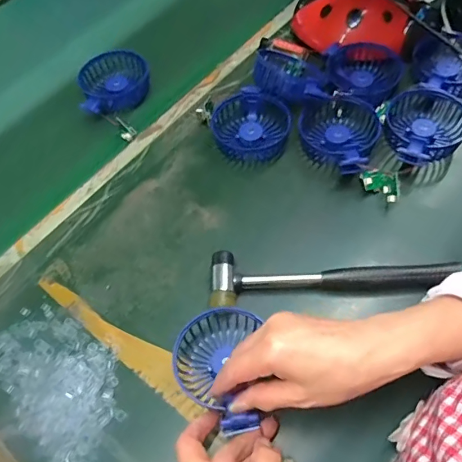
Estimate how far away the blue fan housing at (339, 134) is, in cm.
49.8
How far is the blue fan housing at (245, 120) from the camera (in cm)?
52.2
